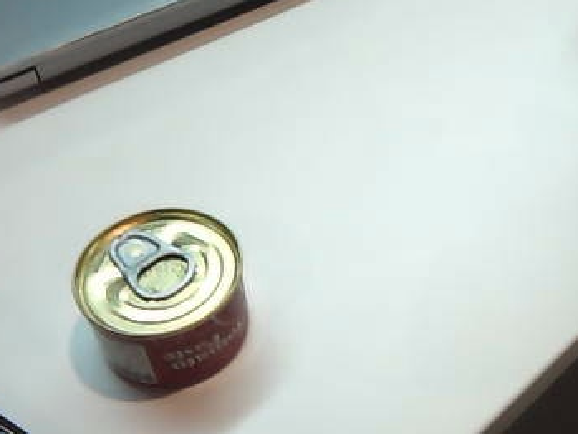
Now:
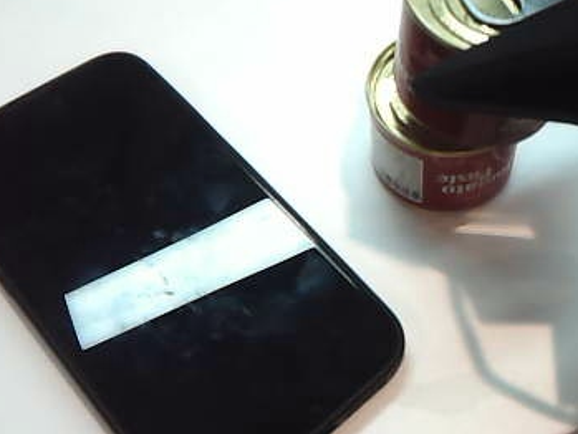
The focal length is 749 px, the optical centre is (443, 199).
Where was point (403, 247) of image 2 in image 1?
[144, 433]
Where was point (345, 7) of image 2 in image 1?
[59, 202]
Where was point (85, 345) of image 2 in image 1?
out of view
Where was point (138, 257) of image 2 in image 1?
out of view
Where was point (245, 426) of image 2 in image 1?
out of view
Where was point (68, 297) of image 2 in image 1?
out of view
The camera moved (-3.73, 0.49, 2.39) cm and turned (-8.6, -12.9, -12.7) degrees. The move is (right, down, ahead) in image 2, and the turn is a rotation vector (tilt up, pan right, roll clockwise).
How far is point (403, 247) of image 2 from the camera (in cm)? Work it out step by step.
In image 1: (144, 433)
Lens distortion: small
With the camera's turn undone = (144, 433) rotated by (8.6, 12.9, 12.7) degrees = (303, 257)
Disparity in x = 303 - 403 = -100 px
Pixels from centre = 303 - 443 = -140 px
Depth = (focal length * move right - pixels from centre * move ahead) / disparity = (749 * (-3.73) - (-140) * 2.39) / (-100) = (-2793.77 - (-334.6)) / (-100) = -2459.17 / (-100) = 24.6 cm
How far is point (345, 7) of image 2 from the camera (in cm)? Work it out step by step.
In image 1: (59, 202)
Lens distortion: small
With the camera's turn undone = (59, 202) rotated by (8.6, 12.9, 12.7) degrees = (267, 32)
Disparity in x = 267 - 345 = -78 px
Pixels from centre = 267 - 443 = -176 px
Depth = (focal length * move right - pixels from centre * move ahead) / disparity = (749 * (-3.73) - (-176) * 2.39) / (-78) = (-2793.77 - (-420.64)) / (-78) = -2373.13 / (-78) = 30.4 cm
